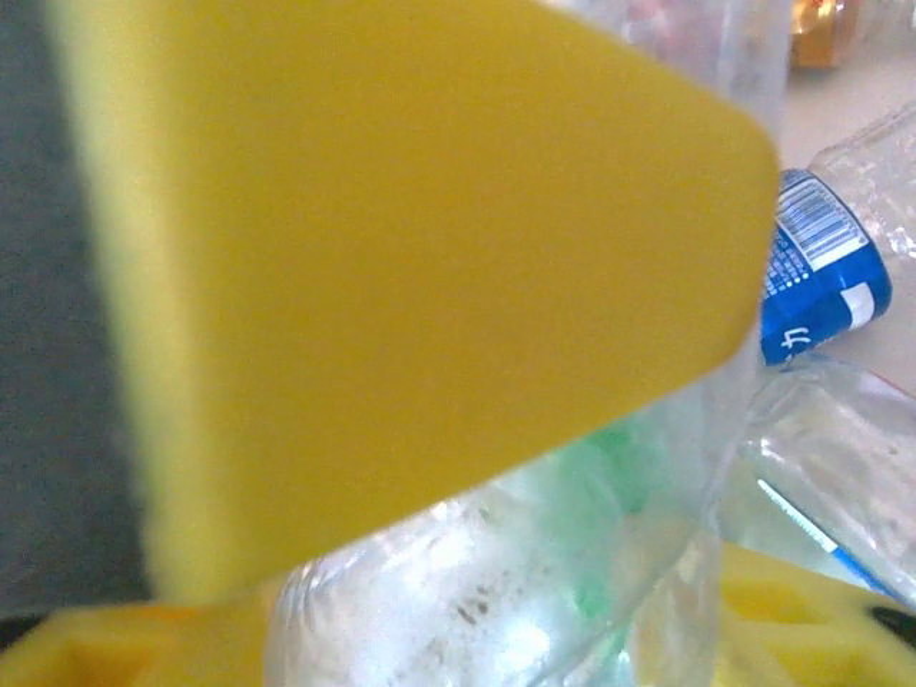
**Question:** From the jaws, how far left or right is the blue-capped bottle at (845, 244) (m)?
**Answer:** Right by 0.12 meters

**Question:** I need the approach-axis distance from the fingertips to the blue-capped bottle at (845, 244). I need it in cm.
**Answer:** 11 centimeters

